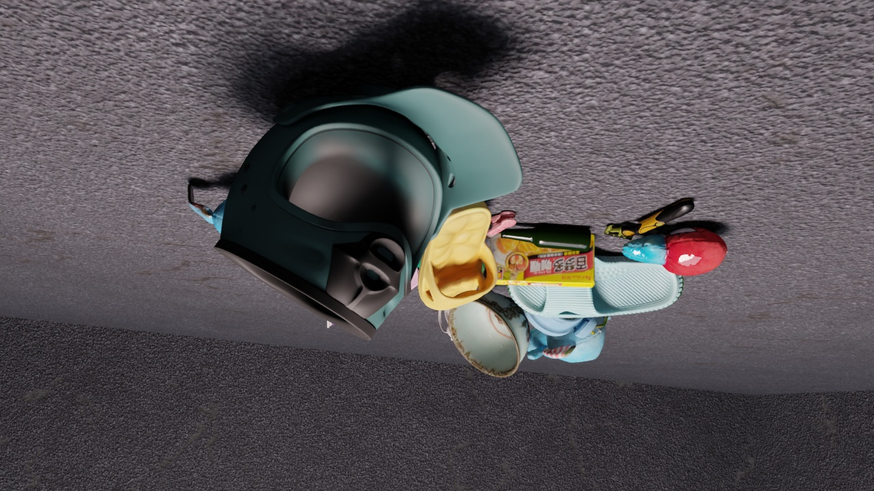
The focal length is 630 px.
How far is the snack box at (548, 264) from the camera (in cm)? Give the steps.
Edge pixels: (495, 260), (593, 263)
Real span across the view ≈ 14.4 cm
Span in the image = √((593 - 495)² + (263 - 260)²) = 98 px
Depth = focal length × real span / span in the image = 630 × 14.4 / 98 = 92.6 cm
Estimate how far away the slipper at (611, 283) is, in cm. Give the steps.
Edge pixels: (509, 292), (683, 281)
Real span across the view ≈ 27.4 cm
Span in the image = √((683 - 509)² + (292 - 281)²) = 174 px
Depth = focal length × real span / span in the image = 630 × 27.4 / 174 = 99.2 cm
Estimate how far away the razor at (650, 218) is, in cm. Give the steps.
Edge pixels: (605, 234), (694, 203)
Real span across the view ≈ 12.0 cm
Span in the image = √((694 - 605)² + (234 - 203)²) = 94 px
Depth = focal length × real span / span in the image = 630 × 12.0 / 94 = 80.4 cm
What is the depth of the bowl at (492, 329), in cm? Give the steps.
Edge pixels: (493, 291), (493, 376)
Real span across the view ≈ 15.4 cm
Span in the image = 376 - 291 = 85 px
Depth = focal length × real span / span in the image = 630 × 15.4 / 85 = 114.1 cm
